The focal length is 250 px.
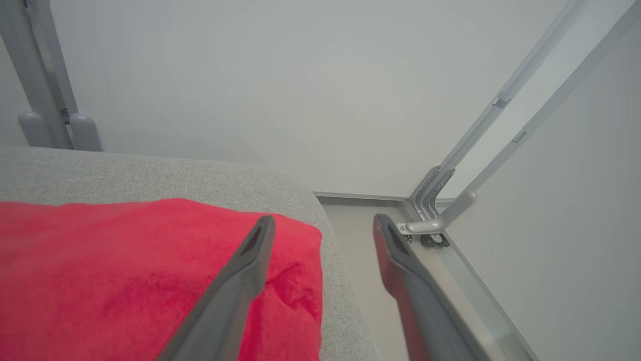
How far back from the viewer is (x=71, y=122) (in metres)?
0.424

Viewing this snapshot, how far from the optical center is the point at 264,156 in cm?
58.3

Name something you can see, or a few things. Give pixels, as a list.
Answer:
- red cloth [125,271]
- floor [370,280]

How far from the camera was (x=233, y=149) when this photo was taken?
1.832 ft
